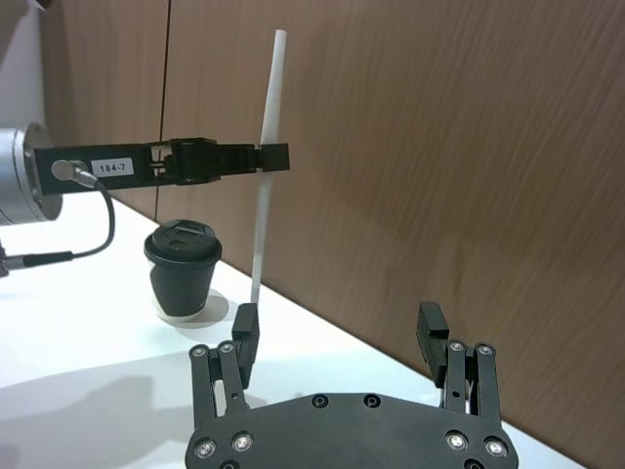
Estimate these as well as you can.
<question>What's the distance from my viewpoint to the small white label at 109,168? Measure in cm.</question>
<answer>~20.9 cm</answer>
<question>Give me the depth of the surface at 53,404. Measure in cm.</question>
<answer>~34.4 cm</answer>
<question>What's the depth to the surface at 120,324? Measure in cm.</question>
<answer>~44.6 cm</answer>
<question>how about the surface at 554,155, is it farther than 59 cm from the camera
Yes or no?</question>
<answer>no</answer>
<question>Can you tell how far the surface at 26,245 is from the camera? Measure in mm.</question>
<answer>~545 mm</answer>
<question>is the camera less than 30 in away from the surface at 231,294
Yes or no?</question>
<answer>yes</answer>
